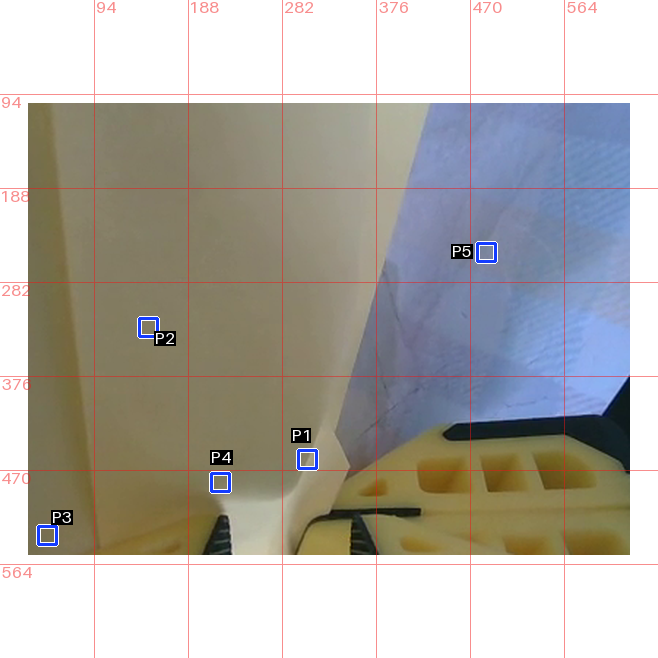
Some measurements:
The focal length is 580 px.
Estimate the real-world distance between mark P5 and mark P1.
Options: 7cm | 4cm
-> 7cm
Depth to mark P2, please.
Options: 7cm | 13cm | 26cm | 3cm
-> 7cm
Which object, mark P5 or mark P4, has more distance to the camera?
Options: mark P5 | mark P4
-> mark P5
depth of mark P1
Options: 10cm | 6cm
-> 10cm
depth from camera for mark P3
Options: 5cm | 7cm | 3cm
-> 7cm
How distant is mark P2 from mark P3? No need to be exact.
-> 3cm.
